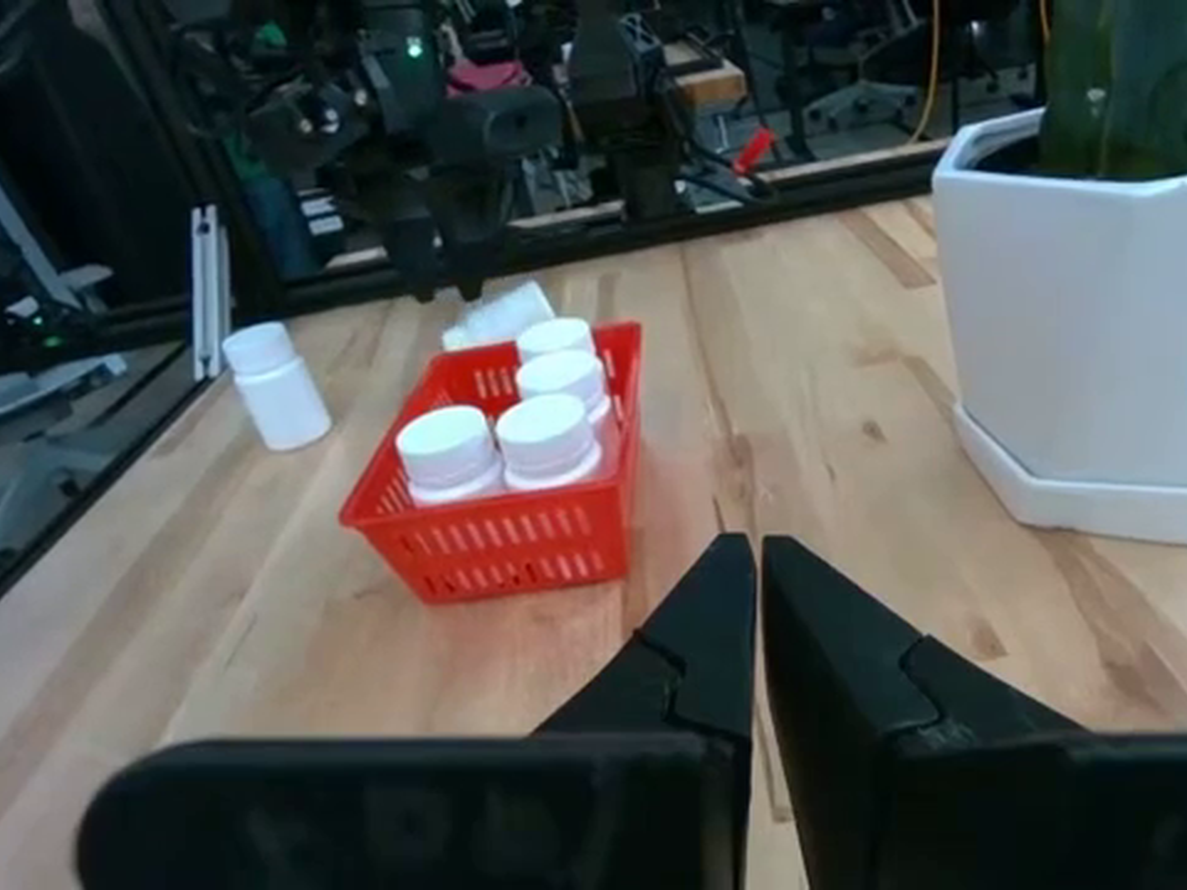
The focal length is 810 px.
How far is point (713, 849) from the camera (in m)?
0.035
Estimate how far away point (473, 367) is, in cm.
41.0
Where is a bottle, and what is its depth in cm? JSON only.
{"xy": [280, 394], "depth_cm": 47.9}
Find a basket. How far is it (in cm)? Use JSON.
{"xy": [515, 542], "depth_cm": 31.5}
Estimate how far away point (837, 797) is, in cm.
7.2
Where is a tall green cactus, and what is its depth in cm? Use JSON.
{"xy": [1148, 58], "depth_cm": 24.4}
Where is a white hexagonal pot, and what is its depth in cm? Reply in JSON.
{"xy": [1136, 288], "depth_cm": 24.5}
